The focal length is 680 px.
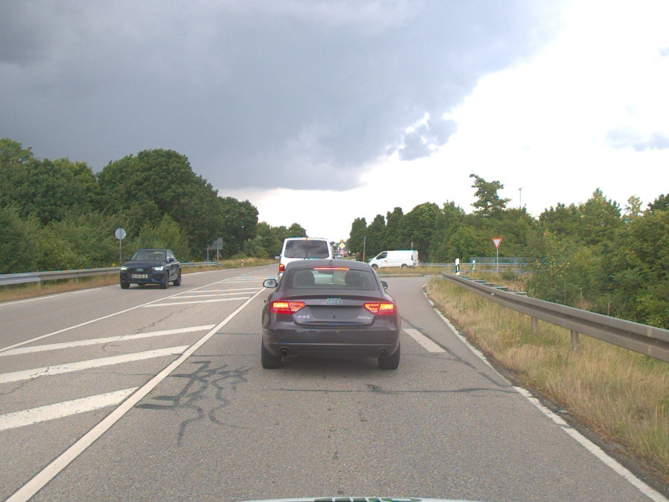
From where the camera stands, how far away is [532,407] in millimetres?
6801

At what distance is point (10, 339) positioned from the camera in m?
11.4

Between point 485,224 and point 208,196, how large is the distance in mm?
30103

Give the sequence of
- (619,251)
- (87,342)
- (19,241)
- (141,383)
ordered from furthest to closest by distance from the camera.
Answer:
(619,251) > (19,241) > (87,342) > (141,383)

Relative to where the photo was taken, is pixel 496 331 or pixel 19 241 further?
pixel 19 241

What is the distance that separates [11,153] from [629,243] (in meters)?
64.9

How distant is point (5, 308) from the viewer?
58.1ft

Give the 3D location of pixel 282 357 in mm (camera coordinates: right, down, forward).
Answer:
(-654, 1258, 8424)

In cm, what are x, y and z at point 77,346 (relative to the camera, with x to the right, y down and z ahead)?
(-410, 145, 1076)

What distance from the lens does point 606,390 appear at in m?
6.76

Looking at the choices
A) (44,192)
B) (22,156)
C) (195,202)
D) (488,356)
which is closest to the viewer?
(488,356)

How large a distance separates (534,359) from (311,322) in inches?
120

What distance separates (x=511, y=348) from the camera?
9.87m

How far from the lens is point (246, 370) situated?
881 cm

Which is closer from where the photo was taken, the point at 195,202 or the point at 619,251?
the point at 619,251

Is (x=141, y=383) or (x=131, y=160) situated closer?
(x=141, y=383)

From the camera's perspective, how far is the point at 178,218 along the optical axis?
7142 cm

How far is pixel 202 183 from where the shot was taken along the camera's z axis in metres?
72.4

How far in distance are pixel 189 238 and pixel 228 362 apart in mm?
61407

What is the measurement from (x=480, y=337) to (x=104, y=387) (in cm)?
667

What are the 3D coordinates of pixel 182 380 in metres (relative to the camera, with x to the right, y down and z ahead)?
(-1.80, 1.46, 8.00)

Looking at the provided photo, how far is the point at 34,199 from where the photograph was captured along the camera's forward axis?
59.8 metres

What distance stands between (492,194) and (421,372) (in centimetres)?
6917
